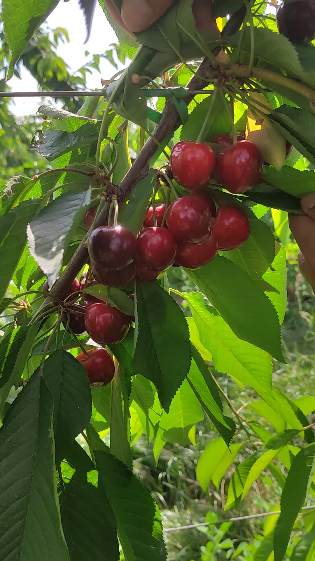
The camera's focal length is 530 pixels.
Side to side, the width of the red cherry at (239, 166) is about 25mm.
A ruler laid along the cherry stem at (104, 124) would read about 56mm.
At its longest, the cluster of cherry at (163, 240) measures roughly 132mm.
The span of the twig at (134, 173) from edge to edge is 8mm.
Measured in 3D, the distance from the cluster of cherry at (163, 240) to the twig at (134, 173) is 58mm.
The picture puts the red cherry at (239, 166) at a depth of 249mm.
